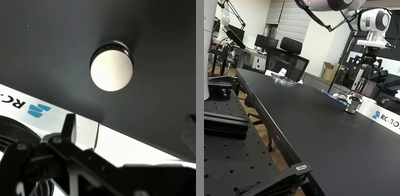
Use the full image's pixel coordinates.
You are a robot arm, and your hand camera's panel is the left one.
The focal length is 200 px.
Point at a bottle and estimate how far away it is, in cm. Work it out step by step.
Position in the image: (111, 70)
Edge pixels: (89, 65), (133, 65)
Size in pixels = 133 - 89 = 44 px
Real size ~ 5.6 cm
Distance = focal length * real size / size in pixels = 200 * 5.6 / 44 = 25.5 cm
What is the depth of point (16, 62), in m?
0.384
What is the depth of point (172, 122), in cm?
40.7
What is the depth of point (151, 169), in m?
0.094
